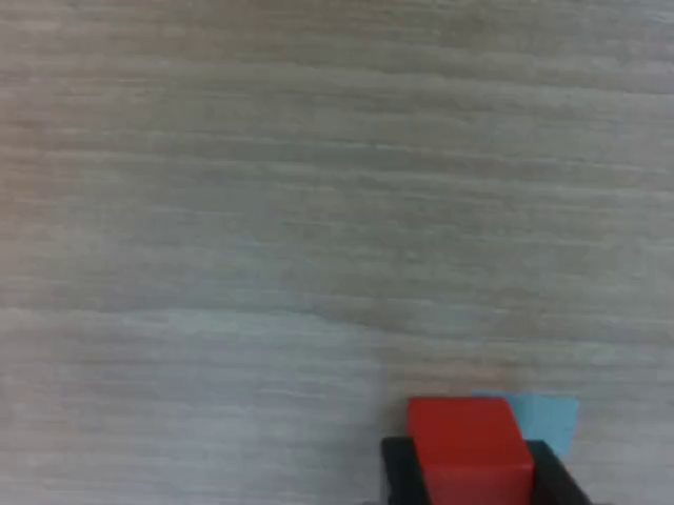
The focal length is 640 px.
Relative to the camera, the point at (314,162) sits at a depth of 145 millimeters.
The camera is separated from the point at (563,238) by 149 millimeters.
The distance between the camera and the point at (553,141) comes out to 140 millimeters.
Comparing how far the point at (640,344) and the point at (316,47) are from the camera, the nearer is the point at (316,47).
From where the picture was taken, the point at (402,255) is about 152 millimeters away.
